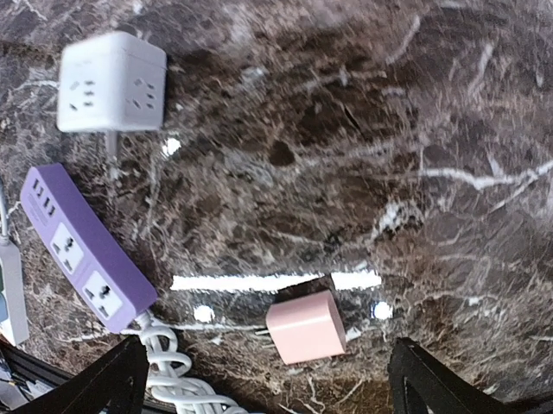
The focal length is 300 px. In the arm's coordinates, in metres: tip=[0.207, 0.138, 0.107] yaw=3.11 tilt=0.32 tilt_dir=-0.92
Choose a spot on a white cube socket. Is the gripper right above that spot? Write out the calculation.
White cube socket: at (112, 72)
Spot straight below the gripper: (301, 256)
Gap right in the image ≈ -0.098 m
Gap up in the image ≈ 0.116 m
Image right, in the arm's axes = (cos(yaw), sin(yaw)) = (cos(3.11), sin(3.11)) = (-1.000, 0.032)
Image up, in the arm's axes = (-sin(yaw), cos(yaw)) = (-0.032, -1.000)
Move = gap right × image right + gap up × image up = -0.098 × (-1.000, 0.032) + 0.116 × (-0.032, -1.000) = (0.094, -0.119) m
New position = tip + move = (0.207, 0.138) + (0.094, -0.119) = (0.301, 0.019) m
Length of the move = √(0.094² + (-0.119)²) = 0.152 m
Lined up (within 0.02 m)? 0.152 ≥ 0.02, so no
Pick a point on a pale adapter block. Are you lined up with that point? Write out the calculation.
Pale adapter block: at (304, 325)
Spot straight below the gripper: (301, 256)
Gap right in the image ≈ 0.006 m
Gap up in the image ≈ -0.036 m
Image right, in the arm's axes = (cos(yaw), sin(yaw)) = (cos(3.11), sin(3.11)) = (-1.000, 0.032)
Image up, in the arm's axes = (-sin(yaw), cos(yaw)) = (-0.032, -1.000)
Move = gap right × image right + gap up × image up = 0.006 × (-1.000, 0.032) + (-0.036) × (-0.032, -1.000) = (-0.005, 0.036) m
New position = tip + move = (0.207, 0.138) + (-0.005, 0.036) = (0.202, 0.174) m
Length of the move = √((-0.005)² + 0.036²) = 0.036 m
Lined up (within 0.02 m)? 0.036 ≥ 0.02, so no
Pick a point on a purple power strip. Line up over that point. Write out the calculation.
Purple power strip: at (95, 263)
Spot straight below the gripper: (301, 256)
Gap right in the image ≈ -0.150 m
Gap up in the image ≈ -0.010 m
Image right, in the arm's axes = (cos(yaw), sin(yaw)) = (cos(3.11), sin(3.11)) = (-1.000, 0.032)
Image up, in the arm's axes = (-sin(yaw), cos(yaw)) = (-0.032, -1.000)
Move = gap right × image right + gap up × image up = -0.150 × (-1.000, 0.032) + (-0.010) × (-0.032, -1.000) = (0.150, 0.005) m
New position = tip + move = (0.207, 0.138) + (0.150, 0.005) = (0.357, 0.143) m
Length of the move = √(0.150² + 0.005²) = 0.150 m
Already lined up (within 0.02 m)? 0.150 ≥ 0.02, so no
